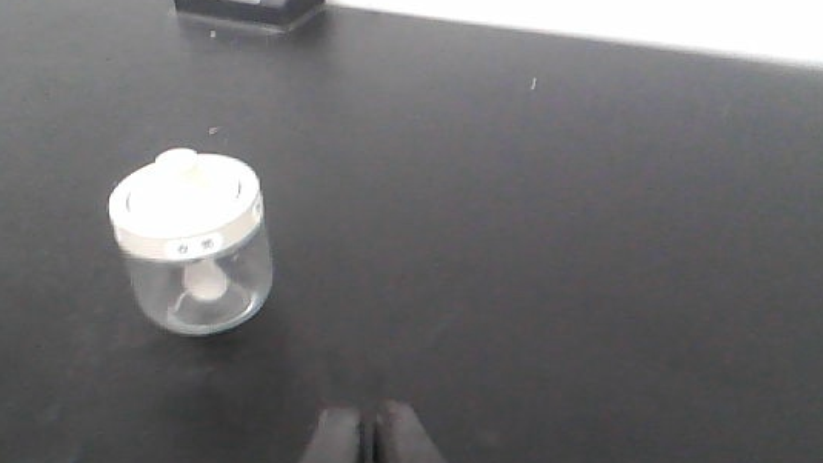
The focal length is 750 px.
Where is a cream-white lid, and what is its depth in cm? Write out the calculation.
Pixel: (185, 206)
Edge pixels: (110, 218), (259, 190)
Apparent size = sqrt((259 - 110)^2 + (218 - 190)^2) = 152 px
Physical size: about 7.9 cm
Distance = focal length * physical size / apparent size = 750 * 7.9 / 152 = 39.0 cm
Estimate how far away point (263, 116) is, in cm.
65.6
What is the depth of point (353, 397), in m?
0.402
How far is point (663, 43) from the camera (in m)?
0.730
